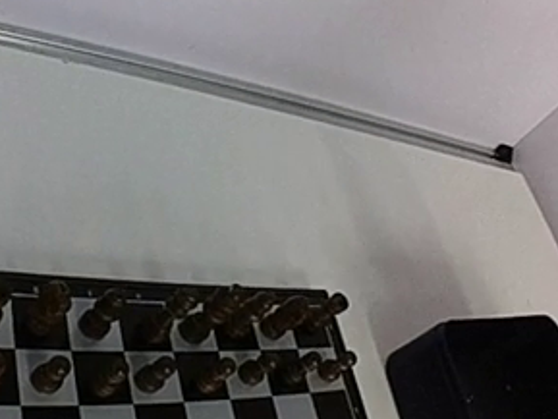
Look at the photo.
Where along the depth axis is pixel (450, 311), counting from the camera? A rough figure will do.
~59 centimeters
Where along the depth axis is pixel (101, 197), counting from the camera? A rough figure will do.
~43 centimeters
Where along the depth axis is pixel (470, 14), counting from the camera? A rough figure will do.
~65 centimeters
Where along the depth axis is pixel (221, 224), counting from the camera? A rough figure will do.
~48 centimeters
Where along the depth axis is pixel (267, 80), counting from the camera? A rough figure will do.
~64 centimeters
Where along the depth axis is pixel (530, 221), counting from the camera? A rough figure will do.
~79 centimeters
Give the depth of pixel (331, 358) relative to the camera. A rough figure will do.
~45 centimeters
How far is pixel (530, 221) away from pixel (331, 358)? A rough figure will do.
~45 centimeters
